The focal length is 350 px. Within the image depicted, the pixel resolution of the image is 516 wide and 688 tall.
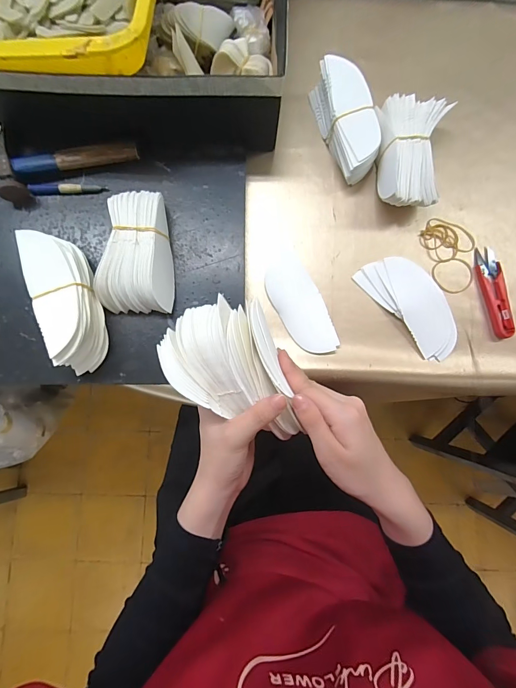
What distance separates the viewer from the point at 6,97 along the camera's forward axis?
1.296ft

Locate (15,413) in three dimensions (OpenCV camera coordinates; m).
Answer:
(-0.386, 0.111, 0.555)

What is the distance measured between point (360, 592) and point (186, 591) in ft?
0.643

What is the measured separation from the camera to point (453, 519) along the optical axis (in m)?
1.085

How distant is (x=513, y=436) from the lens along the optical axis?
0.923 metres

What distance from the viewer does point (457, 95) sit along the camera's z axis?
479 millimetres

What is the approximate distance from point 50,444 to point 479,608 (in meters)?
1.100

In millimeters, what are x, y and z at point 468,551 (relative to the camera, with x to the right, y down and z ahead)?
(643, 636, 1068)

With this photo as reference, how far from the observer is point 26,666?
996mm

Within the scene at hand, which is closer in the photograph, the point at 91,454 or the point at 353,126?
the point at 353,126

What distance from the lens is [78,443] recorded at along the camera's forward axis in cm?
105.9

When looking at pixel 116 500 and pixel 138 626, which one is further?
pixel 116 500

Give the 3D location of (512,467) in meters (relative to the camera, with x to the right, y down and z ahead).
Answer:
(0.503, 0.244, 0.690)

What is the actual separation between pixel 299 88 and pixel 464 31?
250 mm

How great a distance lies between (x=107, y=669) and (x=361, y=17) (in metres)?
0.806

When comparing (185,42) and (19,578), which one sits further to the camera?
(19,578)

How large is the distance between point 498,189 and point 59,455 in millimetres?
1213

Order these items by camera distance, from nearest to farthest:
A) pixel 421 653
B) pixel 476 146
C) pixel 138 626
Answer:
pixel 421 653 < pixel 138 626 < pixel 476 146

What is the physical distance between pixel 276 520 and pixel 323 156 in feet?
1.561

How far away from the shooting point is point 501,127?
45.8cm

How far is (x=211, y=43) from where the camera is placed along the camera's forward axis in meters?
0.418

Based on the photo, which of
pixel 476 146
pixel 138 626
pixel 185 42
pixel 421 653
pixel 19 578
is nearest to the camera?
pixel 421 653

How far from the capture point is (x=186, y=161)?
0.429m
